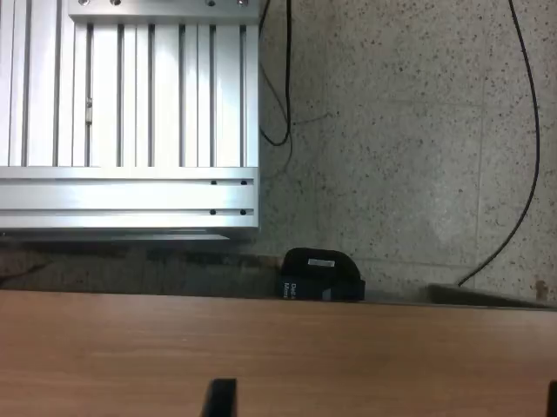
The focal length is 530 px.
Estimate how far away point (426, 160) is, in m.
1.315
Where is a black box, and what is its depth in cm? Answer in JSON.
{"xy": [321, 276], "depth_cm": 87.6}
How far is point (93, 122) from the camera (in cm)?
51.9
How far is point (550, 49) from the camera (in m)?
1.357
